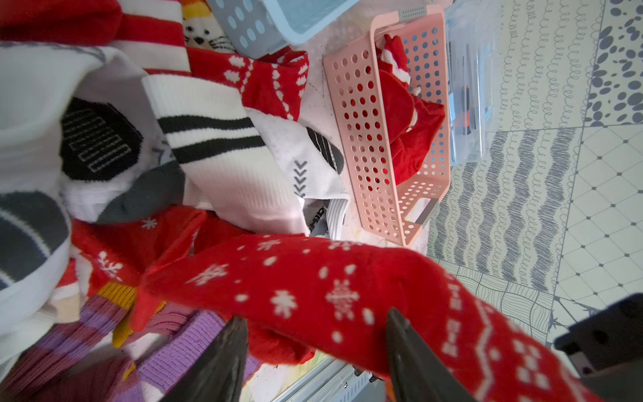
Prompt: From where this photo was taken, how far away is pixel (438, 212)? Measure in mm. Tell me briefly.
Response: From where the picture was taken, pixel (438, 212) is about 693 mm away.

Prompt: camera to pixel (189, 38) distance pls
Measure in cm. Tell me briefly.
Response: Looking through the camera, pixel (189, 38) is about 19.0 cm away.

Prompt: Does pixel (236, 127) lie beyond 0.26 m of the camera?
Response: No.

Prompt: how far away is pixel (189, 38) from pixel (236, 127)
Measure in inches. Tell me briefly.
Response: Taking depth into account, pixel (236, 127) and pixel (189, 38) are 3.5 in apart.

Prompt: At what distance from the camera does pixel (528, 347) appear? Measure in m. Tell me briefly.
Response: The range from the camera to pixel (528, 347) is 0.087 m.

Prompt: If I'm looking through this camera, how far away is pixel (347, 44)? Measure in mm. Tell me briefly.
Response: In camera coordinates, pixel (347, 44) has a depth of 260 mm.

